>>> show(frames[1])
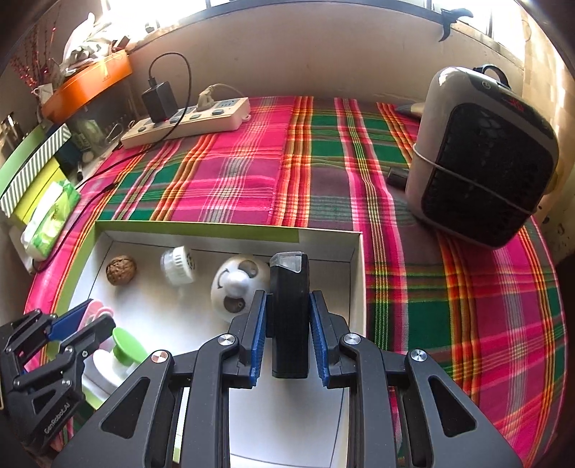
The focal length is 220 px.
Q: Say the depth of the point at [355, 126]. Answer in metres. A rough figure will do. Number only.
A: 0.26
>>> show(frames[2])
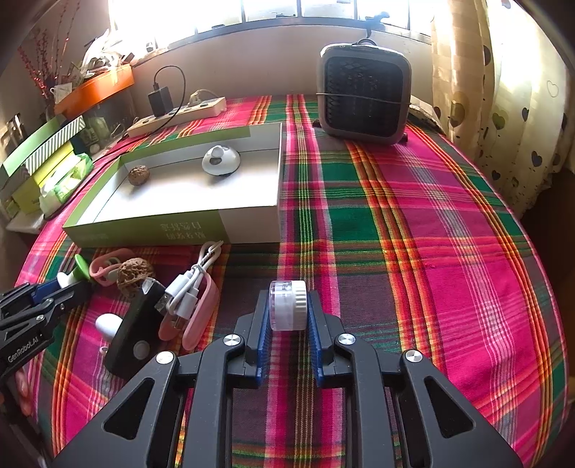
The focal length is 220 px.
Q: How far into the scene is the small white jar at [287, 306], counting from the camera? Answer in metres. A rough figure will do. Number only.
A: 0.10
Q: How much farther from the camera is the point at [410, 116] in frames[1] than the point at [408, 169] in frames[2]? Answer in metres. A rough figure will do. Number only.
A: 0.06
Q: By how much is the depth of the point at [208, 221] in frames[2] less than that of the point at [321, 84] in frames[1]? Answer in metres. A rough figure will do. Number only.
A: 0.20
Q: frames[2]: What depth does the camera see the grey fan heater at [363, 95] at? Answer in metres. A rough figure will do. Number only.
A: 0.21
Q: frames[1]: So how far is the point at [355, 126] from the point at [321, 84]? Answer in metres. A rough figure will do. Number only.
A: 0.16
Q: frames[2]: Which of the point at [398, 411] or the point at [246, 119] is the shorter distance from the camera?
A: point at [398, 411]
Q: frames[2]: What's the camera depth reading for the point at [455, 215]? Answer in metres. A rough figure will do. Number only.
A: 0.17
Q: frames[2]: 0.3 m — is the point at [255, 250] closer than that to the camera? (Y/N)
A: Y
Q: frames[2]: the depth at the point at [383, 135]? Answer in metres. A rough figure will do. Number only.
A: 0.23
